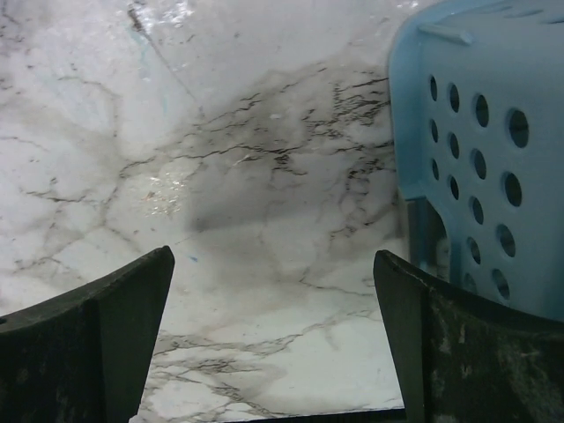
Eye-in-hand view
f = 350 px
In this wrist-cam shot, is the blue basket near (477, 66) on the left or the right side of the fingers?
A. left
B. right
B

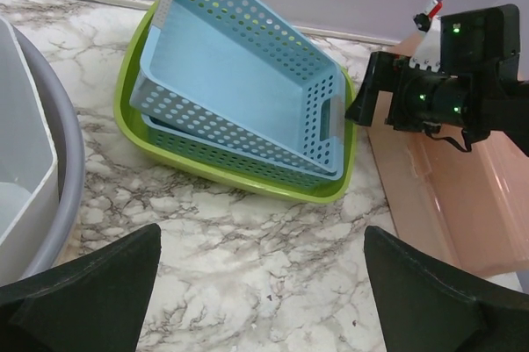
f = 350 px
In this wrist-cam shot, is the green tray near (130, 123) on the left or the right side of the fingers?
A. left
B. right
A

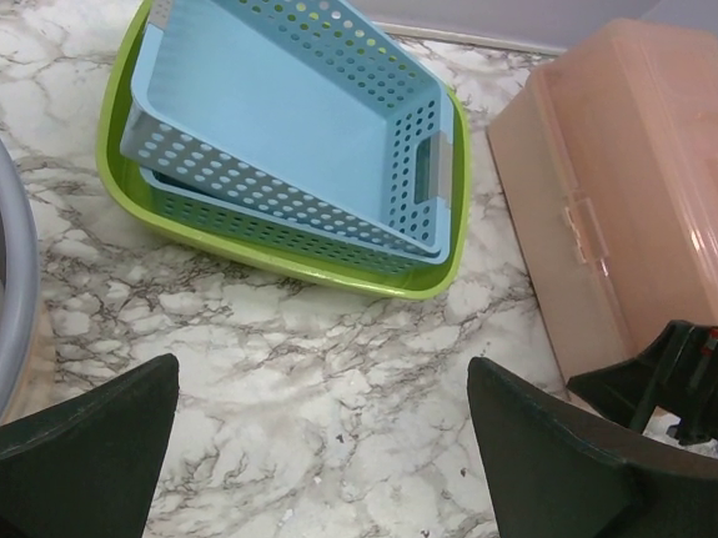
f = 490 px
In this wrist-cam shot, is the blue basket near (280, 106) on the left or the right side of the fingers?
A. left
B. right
A

